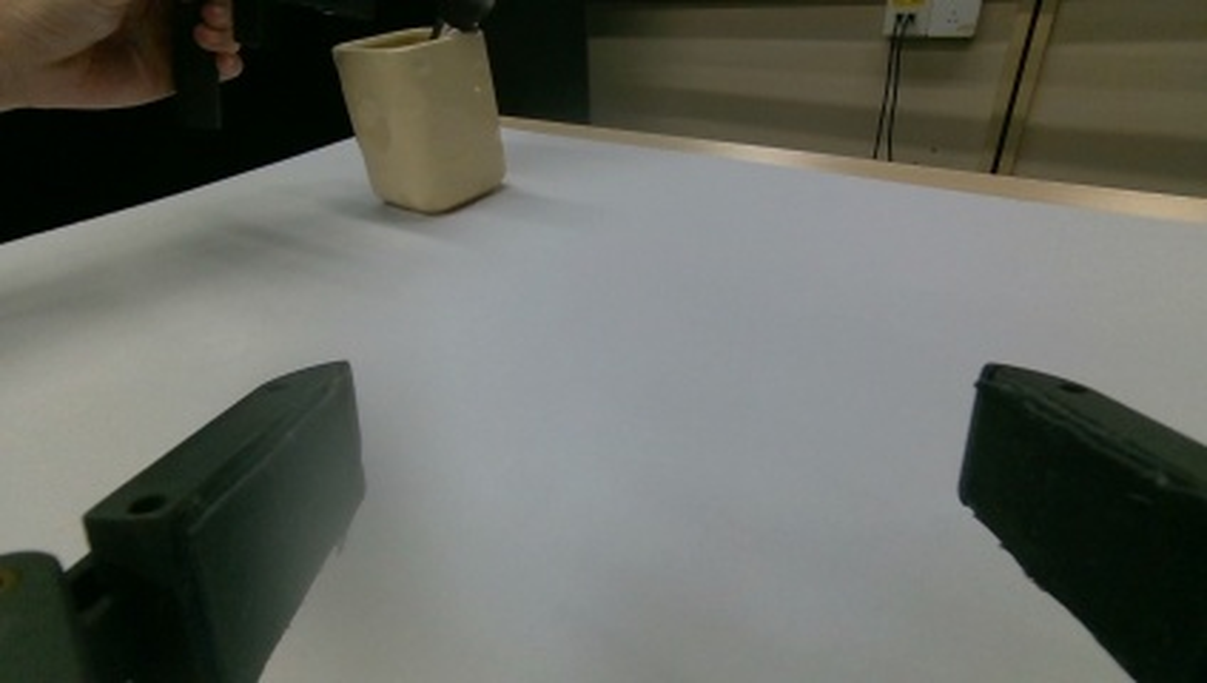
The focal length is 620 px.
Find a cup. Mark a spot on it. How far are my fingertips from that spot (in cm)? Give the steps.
Where the fingertips would meet: pixel (650, 376), depth ≈ 11.2 cm
Cup: pixel (417, 83), depth ≈ 38.3 cm
Forward = object depth - fingertip depth = 38.3 - 11.2 = 27.1 cm
Right of the fingertips ≈ -12.4 cm
Down from the fingertips ≈ -16.6 cm
Straight-line distance = √(forward² + right² + down²) = √(27.1² + (-12.4)² + (-16.6)²) = 34.1 cm
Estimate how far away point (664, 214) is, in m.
0.393
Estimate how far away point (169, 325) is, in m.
0.331
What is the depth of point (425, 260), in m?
0.370
